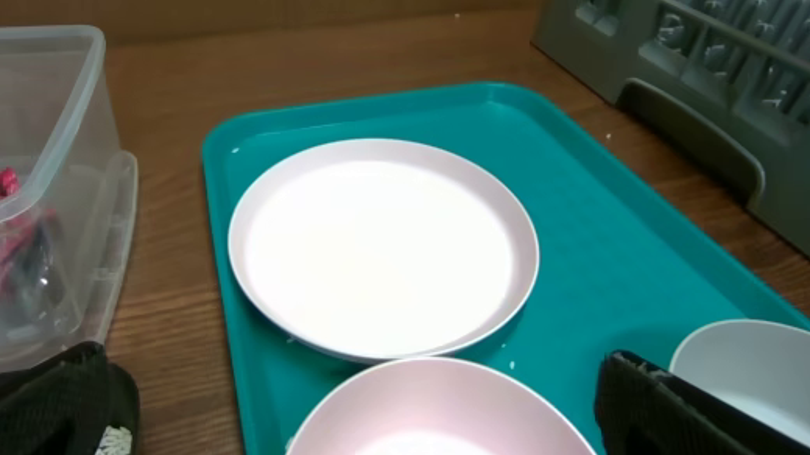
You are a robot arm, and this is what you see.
The gap from the gripper tips to the white bowl at (429, 413) is around 137mm.
Pointing the TCP at the grey dish rack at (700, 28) means moving it in the image up.
The remaining forward travel before the fingers are even with the white plate at (383, 246) is 201mm.
Measured left/right from the fingertips, the grey dish rack sits 272mm right.
